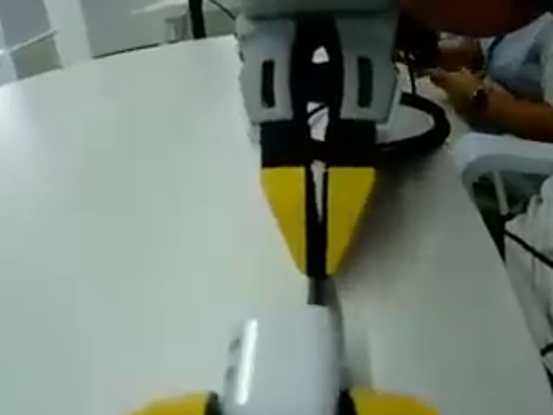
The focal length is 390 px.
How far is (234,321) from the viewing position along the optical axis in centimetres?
16.7

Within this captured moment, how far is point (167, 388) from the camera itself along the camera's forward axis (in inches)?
5.53

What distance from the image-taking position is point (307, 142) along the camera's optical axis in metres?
0.182

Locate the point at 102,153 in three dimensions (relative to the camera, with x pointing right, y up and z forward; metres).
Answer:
(-0.164, 0.052, 0.333)

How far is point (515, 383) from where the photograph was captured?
0.396 ft

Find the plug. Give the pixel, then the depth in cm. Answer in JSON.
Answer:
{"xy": [316, 292], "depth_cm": 17.0}

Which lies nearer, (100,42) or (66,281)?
(66,281)

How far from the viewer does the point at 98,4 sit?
4223mm

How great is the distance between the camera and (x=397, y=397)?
0.310 ft

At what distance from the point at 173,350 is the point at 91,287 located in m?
0.070

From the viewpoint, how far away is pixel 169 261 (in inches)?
8.02

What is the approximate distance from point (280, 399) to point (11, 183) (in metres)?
0.351

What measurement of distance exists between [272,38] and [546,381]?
0.207 m

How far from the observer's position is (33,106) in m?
0.548

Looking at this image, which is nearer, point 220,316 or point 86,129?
point 220,316

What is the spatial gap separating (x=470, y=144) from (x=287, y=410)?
1.517ft

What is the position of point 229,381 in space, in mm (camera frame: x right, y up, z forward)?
(-14, -52, 105)

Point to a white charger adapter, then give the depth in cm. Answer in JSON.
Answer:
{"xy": [281, 383], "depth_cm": 9.9}

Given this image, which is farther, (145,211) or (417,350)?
(145,211)
